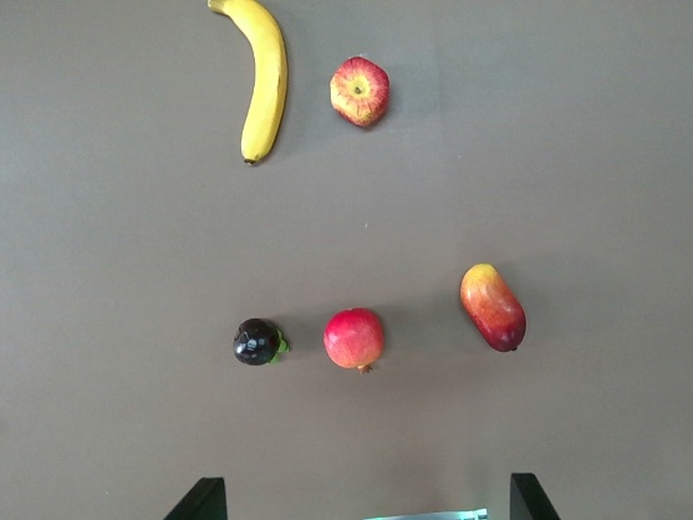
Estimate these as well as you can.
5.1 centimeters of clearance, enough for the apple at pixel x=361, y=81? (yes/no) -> no
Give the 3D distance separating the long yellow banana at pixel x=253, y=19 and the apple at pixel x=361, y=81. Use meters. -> 0.149 meters
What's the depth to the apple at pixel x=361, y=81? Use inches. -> 21.5 inches
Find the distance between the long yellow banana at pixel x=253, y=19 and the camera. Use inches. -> 21.9 inches
